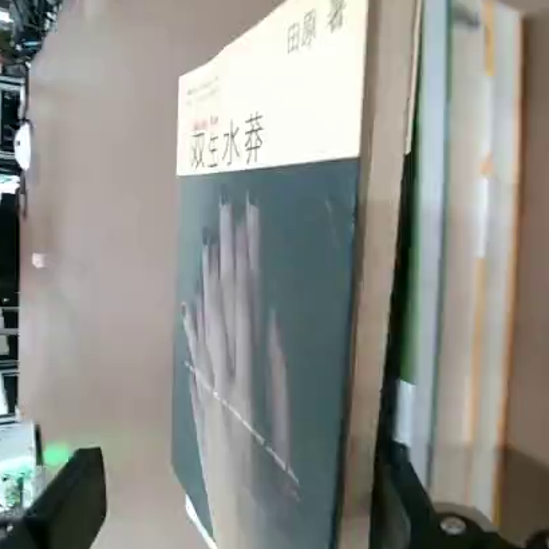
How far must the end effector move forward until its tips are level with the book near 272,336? 2.2 cm
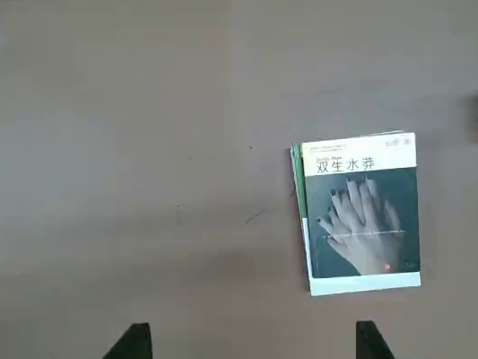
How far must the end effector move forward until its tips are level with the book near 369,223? 37.1 cm
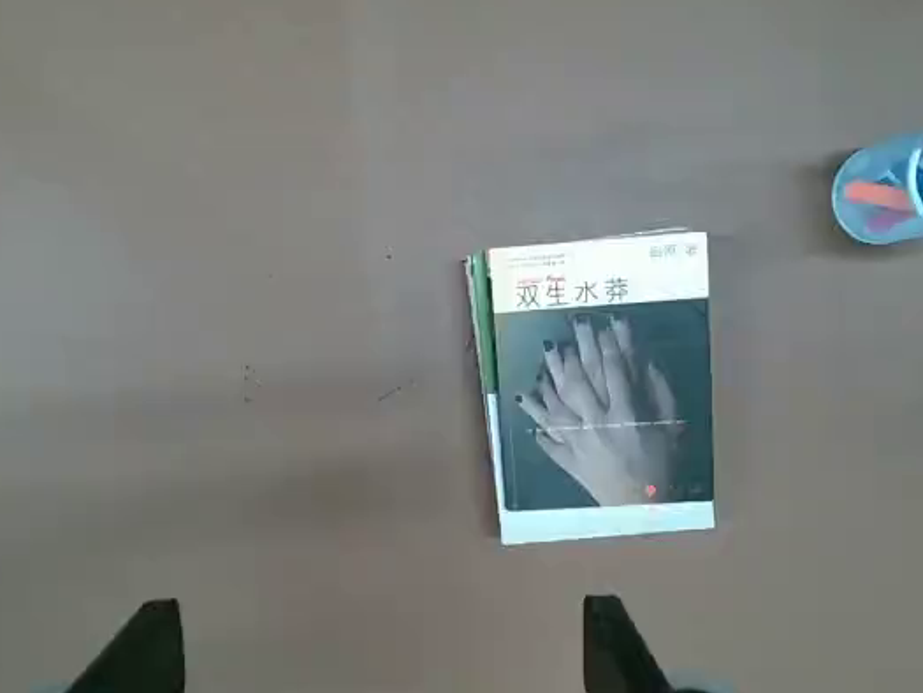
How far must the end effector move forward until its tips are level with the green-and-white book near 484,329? 39.9 cm
